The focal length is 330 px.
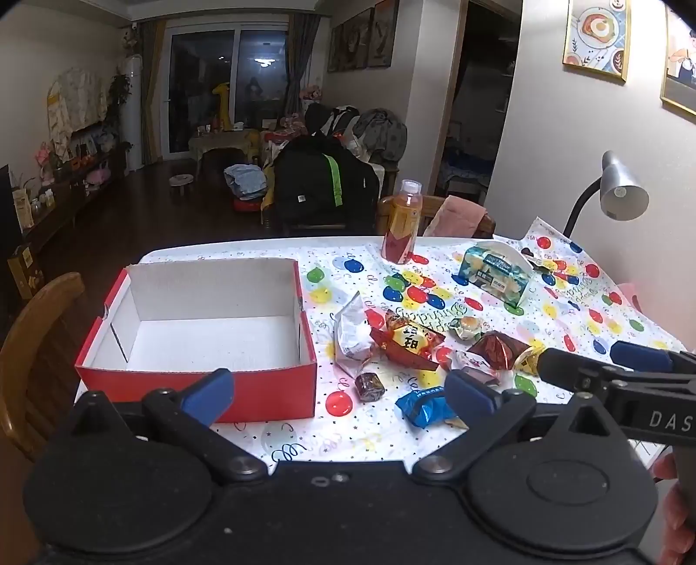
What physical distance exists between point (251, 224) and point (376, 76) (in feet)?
5.559

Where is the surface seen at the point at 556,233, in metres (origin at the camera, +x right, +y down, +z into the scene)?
(0.645, -0.189, 0.808)

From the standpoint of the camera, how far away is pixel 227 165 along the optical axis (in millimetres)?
3150

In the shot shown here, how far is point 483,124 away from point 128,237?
12.967ft

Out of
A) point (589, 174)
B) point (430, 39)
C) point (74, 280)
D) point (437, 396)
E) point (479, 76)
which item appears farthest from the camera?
point (479, 76)

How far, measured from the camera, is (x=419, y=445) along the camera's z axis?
364 mm

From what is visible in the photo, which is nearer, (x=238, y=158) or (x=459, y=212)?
(x=459, y=212)

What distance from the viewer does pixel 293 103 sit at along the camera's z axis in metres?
4.161

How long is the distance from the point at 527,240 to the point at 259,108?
4.519 meters

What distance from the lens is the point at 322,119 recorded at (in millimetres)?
3314

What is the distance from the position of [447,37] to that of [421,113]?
65.9 centimetres

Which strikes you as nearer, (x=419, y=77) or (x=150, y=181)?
(x=419, y=77)

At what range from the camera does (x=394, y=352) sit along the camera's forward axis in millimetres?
450

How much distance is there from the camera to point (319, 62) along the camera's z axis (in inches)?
151.30

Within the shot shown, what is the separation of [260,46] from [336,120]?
231.1 centimetres

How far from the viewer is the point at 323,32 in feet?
11.589

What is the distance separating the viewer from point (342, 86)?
10.586ft

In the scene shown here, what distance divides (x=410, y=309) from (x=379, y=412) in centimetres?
23.6

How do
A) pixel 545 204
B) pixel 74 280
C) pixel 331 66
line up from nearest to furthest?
pixel 74 280 → pixel 545 204 → pixel 331 66

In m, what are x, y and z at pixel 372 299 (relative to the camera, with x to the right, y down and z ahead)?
(0.058, 0.006, 0.601)

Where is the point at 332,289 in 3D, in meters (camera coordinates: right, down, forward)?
(-0.018, -0.013, 0.612)

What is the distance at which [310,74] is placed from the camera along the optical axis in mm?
3940
